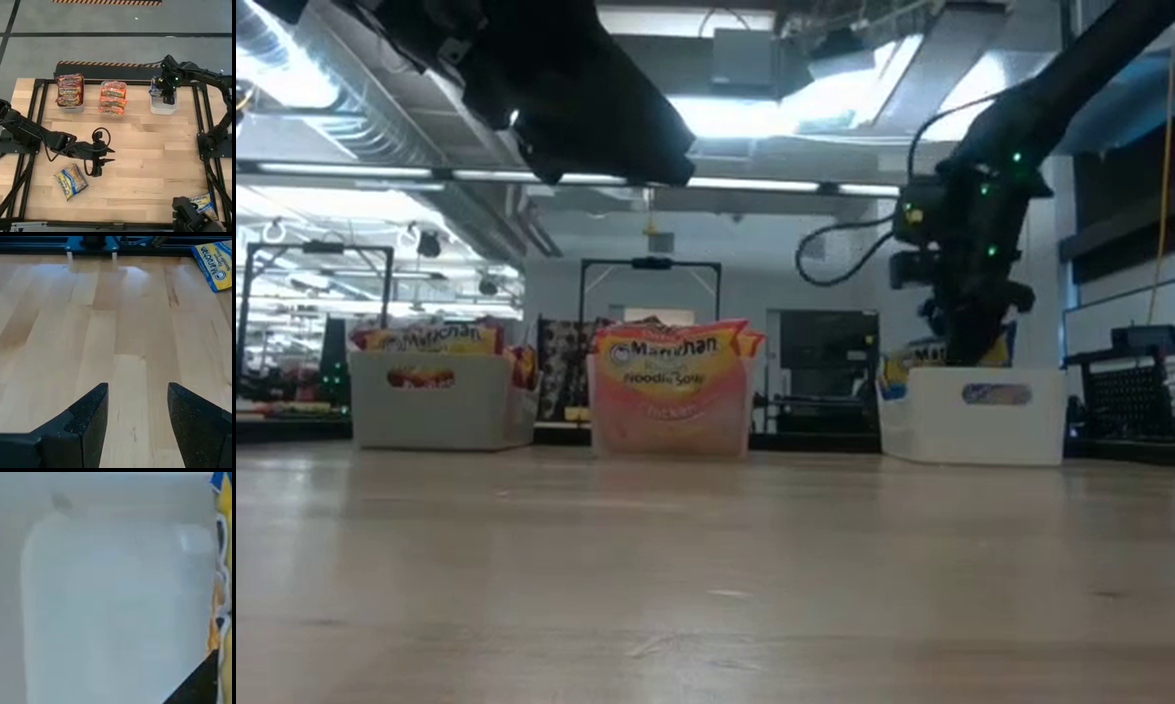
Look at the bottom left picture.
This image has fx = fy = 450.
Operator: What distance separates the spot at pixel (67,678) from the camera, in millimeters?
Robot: About 170 millimeters
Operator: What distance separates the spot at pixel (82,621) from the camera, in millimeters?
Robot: About 169 millimeters
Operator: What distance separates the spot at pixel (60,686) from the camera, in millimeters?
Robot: About 171 millimeters
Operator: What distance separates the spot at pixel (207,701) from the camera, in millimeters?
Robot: About 75 millimeters
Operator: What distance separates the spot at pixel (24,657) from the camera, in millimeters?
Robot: About 173 millimeters
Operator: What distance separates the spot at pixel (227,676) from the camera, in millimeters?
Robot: About 66 millimeters
